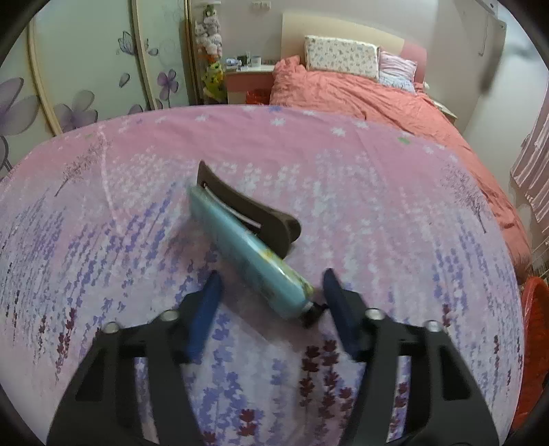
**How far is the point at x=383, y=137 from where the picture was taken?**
24.7 cm

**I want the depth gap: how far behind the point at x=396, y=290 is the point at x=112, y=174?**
6.6 cm

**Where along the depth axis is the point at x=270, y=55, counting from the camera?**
147.2 cm

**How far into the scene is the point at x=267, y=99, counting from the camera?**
142.3 cm

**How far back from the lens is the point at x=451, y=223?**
16.2 cm

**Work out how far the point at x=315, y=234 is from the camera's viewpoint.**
15.0 cm

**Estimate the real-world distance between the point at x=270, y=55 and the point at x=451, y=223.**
202.9 cm

